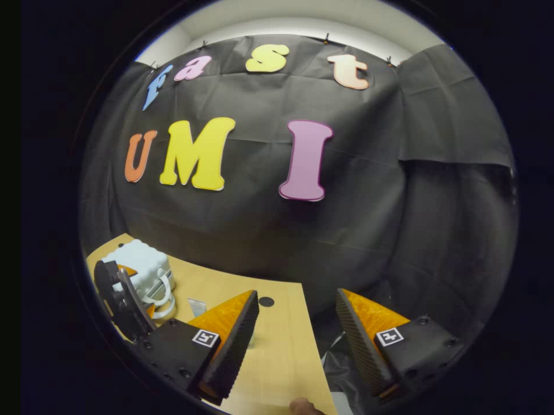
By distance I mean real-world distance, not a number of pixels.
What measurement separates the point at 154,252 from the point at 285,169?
58.9 cm

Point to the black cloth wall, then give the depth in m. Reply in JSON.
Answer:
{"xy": [303, 230], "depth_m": 0.657}

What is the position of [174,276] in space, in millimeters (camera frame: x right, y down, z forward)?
(-428, 308, 596)

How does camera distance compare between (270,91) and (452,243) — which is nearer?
(452,243)

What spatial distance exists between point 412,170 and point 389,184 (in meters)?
0.145

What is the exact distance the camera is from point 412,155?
556 millimetres

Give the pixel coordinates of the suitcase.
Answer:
(139, 265)

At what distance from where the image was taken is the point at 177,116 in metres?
0.649

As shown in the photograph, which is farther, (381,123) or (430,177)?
(381,123)

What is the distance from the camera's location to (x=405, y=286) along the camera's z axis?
0.540 metres

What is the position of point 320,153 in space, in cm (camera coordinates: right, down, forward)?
(14.7, -21.4, 58.6)

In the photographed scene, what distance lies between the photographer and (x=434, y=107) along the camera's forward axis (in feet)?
1.321

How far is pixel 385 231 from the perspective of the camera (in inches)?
25.73

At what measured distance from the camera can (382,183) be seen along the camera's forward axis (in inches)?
25.03

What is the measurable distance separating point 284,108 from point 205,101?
1.216 feet

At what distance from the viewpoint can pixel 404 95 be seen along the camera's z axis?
0.553m

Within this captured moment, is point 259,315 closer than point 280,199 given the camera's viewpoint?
Yes

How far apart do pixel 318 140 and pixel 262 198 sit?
307mm

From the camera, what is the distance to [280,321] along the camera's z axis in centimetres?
45.3
